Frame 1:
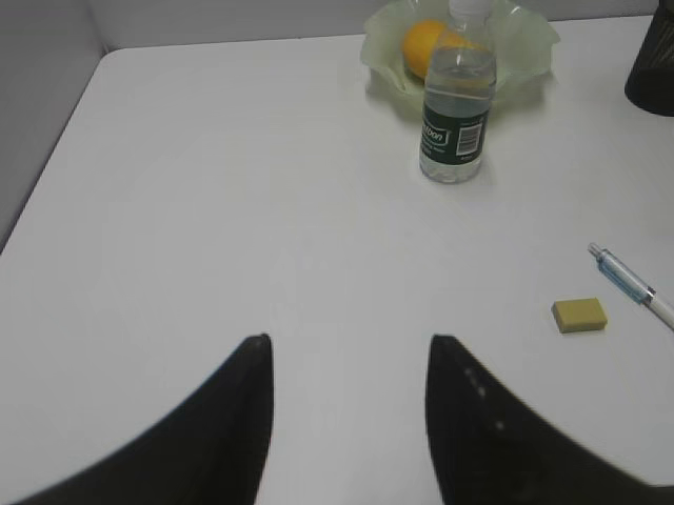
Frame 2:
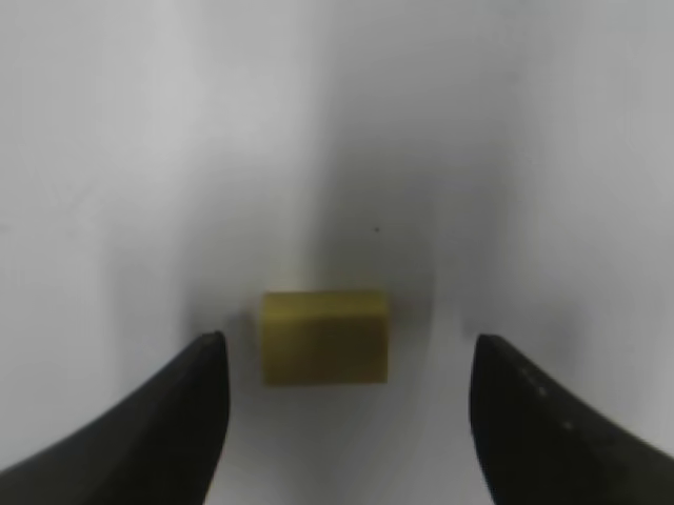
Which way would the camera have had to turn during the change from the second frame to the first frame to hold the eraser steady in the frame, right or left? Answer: Right
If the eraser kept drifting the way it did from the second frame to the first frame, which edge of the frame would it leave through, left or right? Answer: Right
